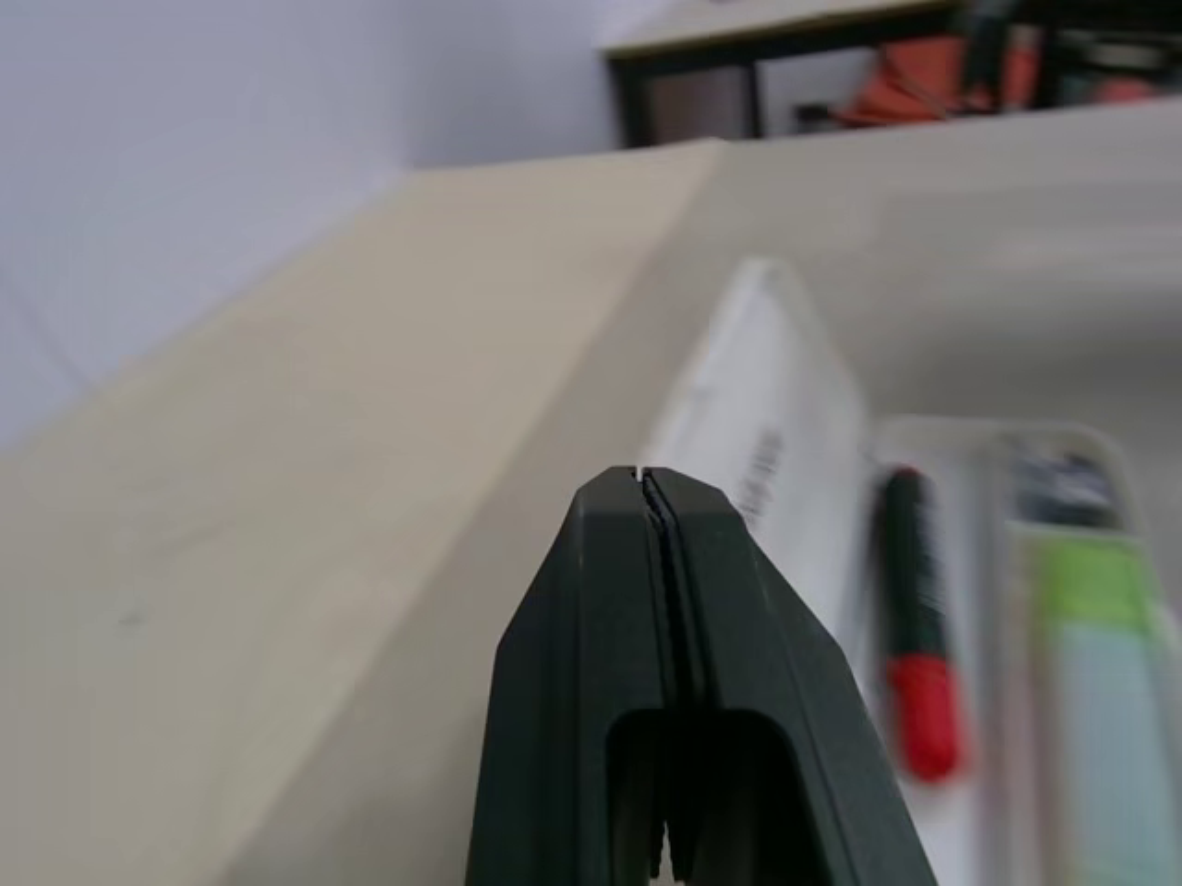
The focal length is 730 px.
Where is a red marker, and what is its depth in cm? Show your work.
Position in the image: (920, 672)
Edge pixels: (887, 629), (942, 621)
Apparent size = sqrt((942 - 887)**2 + (629 - 621)**2) = 56 px
Real size ~ 1.7 cm
Depth = focal length * real size / apparent size = 730 * 1.7 / 56 = 22.2 cm
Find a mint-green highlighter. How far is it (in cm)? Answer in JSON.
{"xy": [1101, 820], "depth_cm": 17.8}
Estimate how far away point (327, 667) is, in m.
0.28
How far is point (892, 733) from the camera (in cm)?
20.4
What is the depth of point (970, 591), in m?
0.24
